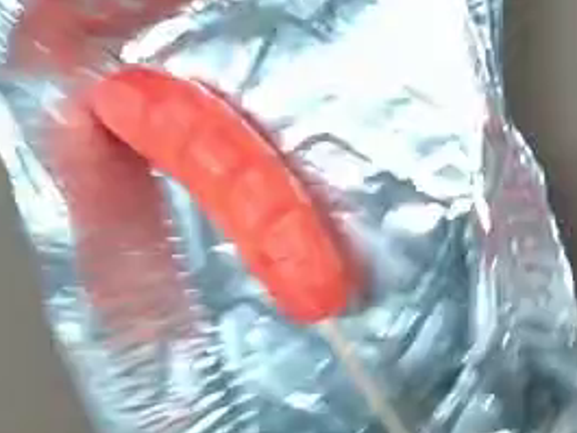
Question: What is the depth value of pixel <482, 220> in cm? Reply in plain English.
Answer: Roughly 25.0cm.

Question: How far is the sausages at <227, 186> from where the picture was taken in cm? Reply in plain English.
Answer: 26.6cm from the camera.

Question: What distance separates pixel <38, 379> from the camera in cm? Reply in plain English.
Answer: 30.6cm or so.

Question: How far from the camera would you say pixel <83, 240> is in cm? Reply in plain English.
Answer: Roughly 26.6cm.

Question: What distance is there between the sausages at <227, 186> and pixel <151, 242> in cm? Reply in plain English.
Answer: It comes to 3.3cm.

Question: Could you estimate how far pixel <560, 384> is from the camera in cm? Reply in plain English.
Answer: 24.5cm from the camera.

